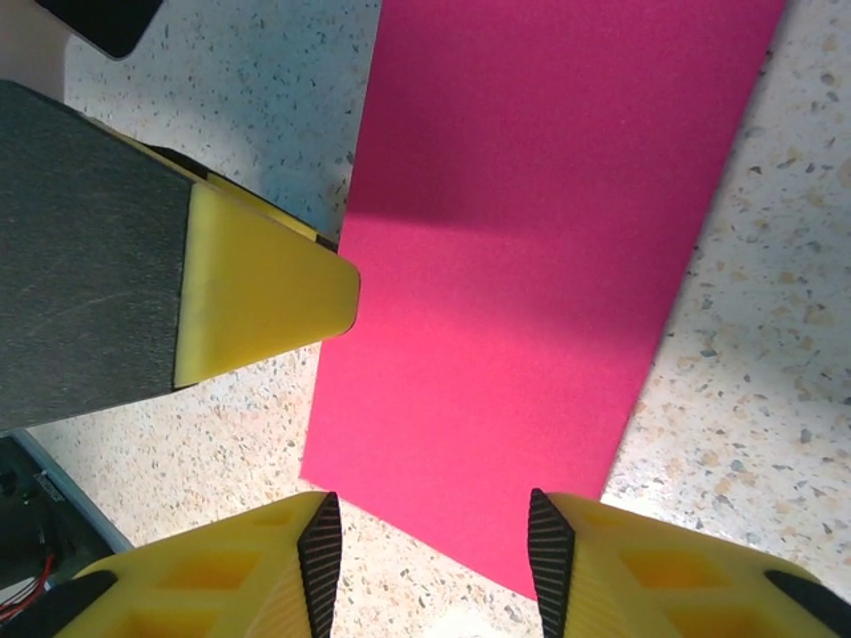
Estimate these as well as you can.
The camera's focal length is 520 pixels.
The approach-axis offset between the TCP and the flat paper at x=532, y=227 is 76mm.
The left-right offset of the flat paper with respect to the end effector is 28mm to the right.
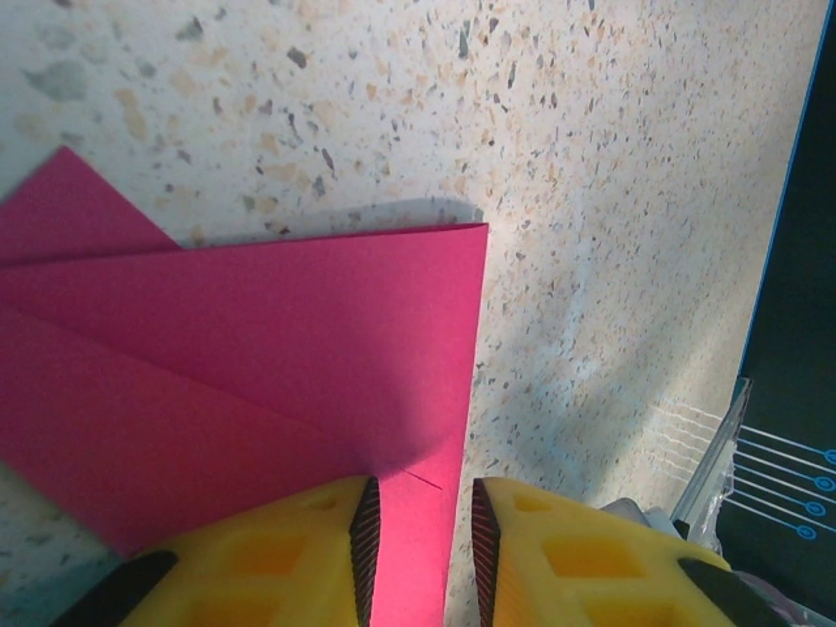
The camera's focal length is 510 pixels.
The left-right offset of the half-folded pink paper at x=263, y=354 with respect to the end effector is 23mm to the left.
